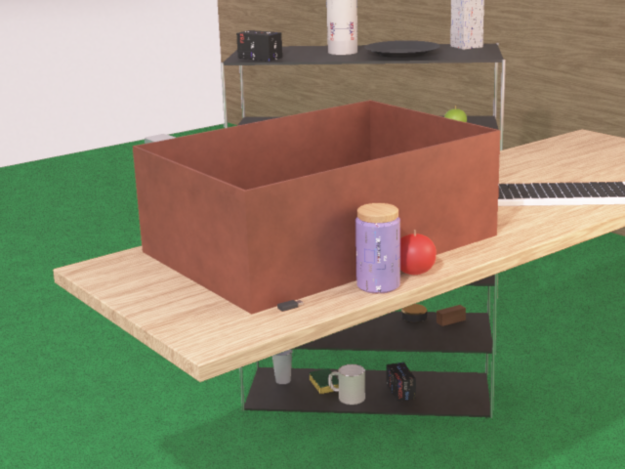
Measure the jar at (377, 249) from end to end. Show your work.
Real span ~ 15.9 cm
Edge pixels: (377, 203), (377, 293)
Apparent span = 293 - 203 = 90 px
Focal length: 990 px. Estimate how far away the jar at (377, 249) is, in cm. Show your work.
Depth = focal length * real span / apparent span = 990 * 15.9 / 90 = 174.9 cm
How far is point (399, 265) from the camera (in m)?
1.768
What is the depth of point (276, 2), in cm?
629.6
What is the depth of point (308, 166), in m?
2.190
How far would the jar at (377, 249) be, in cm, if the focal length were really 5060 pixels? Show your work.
Depth = focal length * real span / apparent span = 5060 * 15.9 / 90 = 893.9 cm
